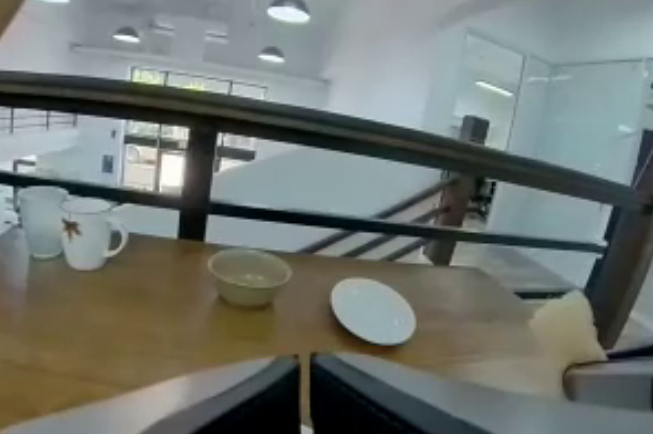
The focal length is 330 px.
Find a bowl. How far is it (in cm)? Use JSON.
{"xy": [260, 269], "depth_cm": 49.8}
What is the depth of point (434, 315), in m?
0.505
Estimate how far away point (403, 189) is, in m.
2.349
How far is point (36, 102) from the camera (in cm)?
56.3
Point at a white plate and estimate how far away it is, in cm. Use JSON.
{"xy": [368, 308], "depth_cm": 48.8}
